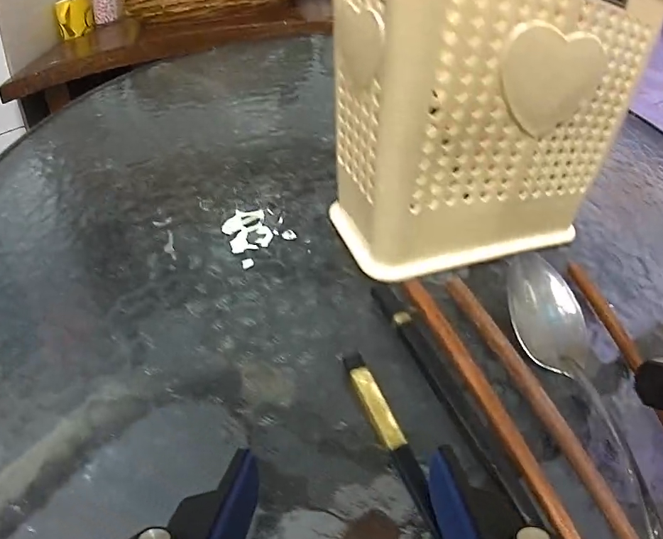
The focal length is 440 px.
**is the camera less than 200 millimeters away from the point at (282, 474)
[A] No
[B] Yes**
B

**Which one is less deep in the scene, the gold-banded black chopstick at pixel (383, 415) or the point at (194, 292)?
[A] the point at (194, 292)
[B] the gold-banded black chopstick at pixel (383, 415)**
B

**What distance is the holder at pixel (489, 77) from the camera at?
[A] 21 millimeters
[B] 73 millimeters
[C] 39 millimeters
[D] 136 millimeters**
D

**Need depth of the point at (505, 358) from the camera.
[A] 52 millimeters
[B] 91 millimeters
[C] 160 millimeters**
C

**Please report the distance between the lens and the point at (344, 332).
[A] 175 millimeters
[B] 456 millimeters
[C] 736 millimeters
[D] 283 millimeters**
A

**What's the range from the camera to the point at (134, 45)?
[A] 606 millimeters
[B] 359 millimeters
[C] 1022 millimeters**
A

**Between the holder at pixel (489, 77) and the gold-banded black chopstick at pixel (383, 415), how far is it?
[A] 125 millimeters
[B] 283 millimeters
[C] 188 millimeters
[D] 83 millimeters**
A

